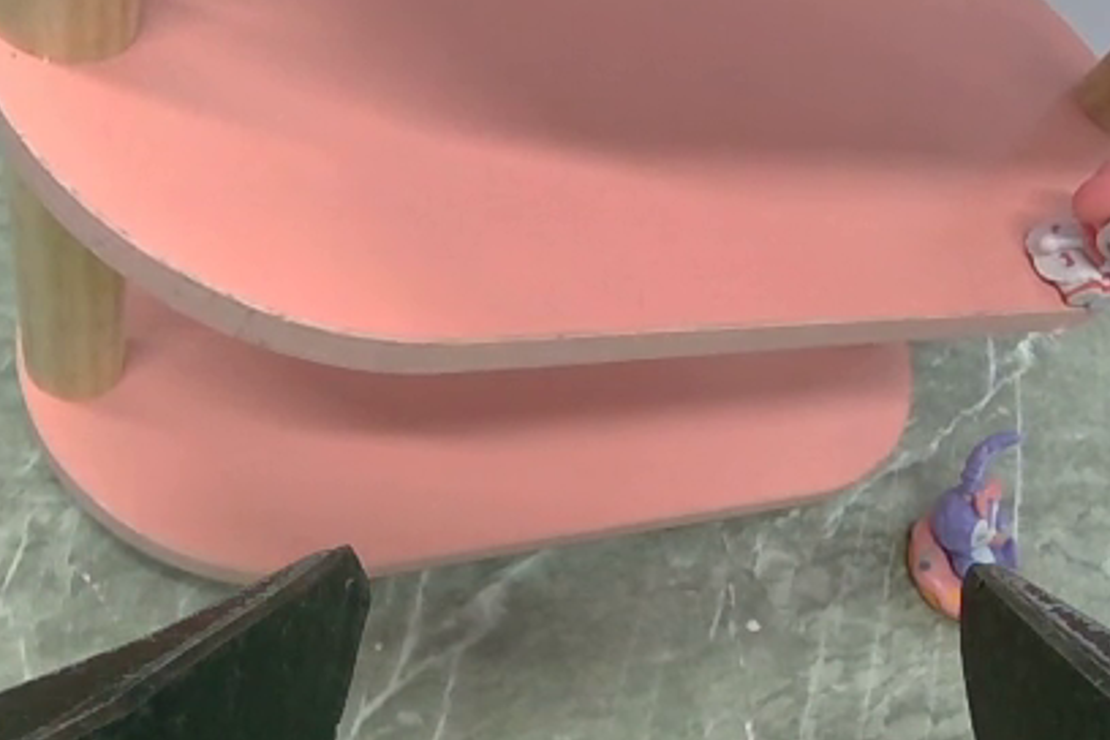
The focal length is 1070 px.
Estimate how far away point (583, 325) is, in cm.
25.8
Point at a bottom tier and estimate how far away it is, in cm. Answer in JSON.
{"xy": [232, 458], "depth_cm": 37.7}
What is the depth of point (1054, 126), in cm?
40.2
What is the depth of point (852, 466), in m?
0.51
